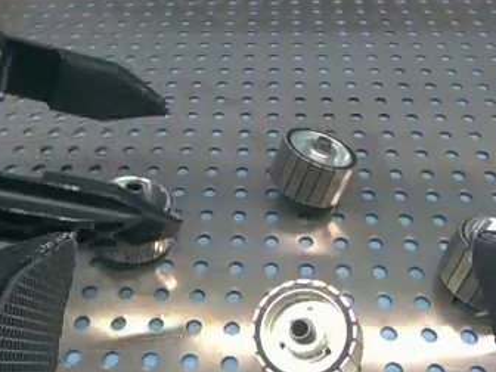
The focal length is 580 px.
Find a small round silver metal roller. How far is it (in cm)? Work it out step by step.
Pixel: (309, 335)
Edges: (254, 335), (360, 335)
Span in the image = 360 - 254 = 106 px
Real span ≈ 3.6 cm
Distance = focal length * real span / span in the image = 580 * 3.6 / 106 = 19.7 cm
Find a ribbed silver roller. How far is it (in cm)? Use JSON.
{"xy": [456, 273], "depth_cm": 22.9}
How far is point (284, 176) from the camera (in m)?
0.265
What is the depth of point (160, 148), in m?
0.309
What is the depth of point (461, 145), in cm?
30.2
